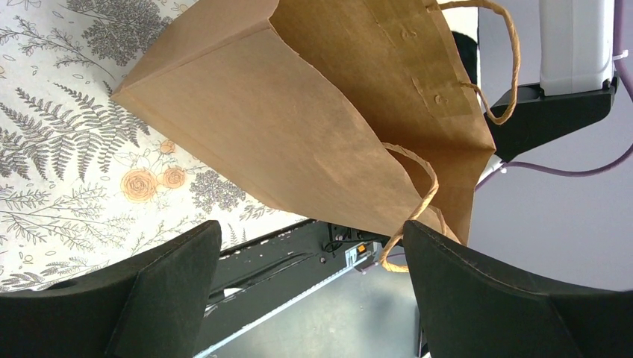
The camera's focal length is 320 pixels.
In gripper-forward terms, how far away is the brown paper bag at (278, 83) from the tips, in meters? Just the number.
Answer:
0.073
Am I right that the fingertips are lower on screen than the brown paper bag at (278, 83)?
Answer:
yes
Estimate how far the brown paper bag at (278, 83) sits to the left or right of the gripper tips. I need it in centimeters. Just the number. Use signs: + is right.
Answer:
-2.0
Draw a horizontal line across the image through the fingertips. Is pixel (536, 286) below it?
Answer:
yes
